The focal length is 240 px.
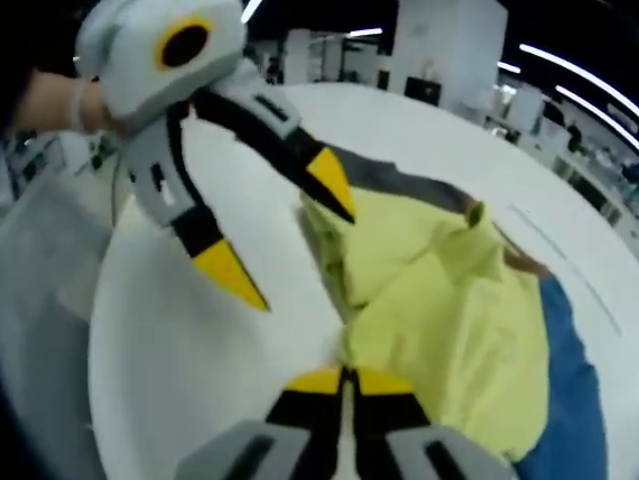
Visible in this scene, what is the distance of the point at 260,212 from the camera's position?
25.0 cm

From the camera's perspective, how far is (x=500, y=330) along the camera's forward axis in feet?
0.444

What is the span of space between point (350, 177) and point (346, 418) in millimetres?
266

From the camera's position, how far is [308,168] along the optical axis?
0.135 m

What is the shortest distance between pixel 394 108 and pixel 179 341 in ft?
3.095

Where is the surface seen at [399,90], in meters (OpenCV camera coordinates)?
(0.975, -1.981, 2.498)

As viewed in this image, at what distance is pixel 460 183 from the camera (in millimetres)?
325

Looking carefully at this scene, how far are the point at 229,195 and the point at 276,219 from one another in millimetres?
85

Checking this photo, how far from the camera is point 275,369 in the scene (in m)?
0.131

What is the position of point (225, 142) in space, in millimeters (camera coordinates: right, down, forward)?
(-197, -202, 434)

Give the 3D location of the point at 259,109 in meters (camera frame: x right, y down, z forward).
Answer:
(-0.037, -0.077, 0.121)

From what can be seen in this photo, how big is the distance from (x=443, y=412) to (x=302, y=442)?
3.51 inches

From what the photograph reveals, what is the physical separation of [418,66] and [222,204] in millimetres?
2996

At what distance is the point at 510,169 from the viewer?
426 mm

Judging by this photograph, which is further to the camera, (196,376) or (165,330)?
(165,330)

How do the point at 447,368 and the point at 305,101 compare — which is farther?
the point at 305,101

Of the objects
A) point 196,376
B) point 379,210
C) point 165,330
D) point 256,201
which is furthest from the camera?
point 256,201

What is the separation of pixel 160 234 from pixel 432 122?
0.794m

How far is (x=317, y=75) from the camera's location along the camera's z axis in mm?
4724

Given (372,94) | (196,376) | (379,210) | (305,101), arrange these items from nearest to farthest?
(196,376) < (379,210) < (305,101) < (372,94)

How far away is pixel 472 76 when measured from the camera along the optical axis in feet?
5.985

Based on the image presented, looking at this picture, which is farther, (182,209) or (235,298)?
(235,298)

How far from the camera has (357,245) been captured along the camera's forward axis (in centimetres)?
18.2
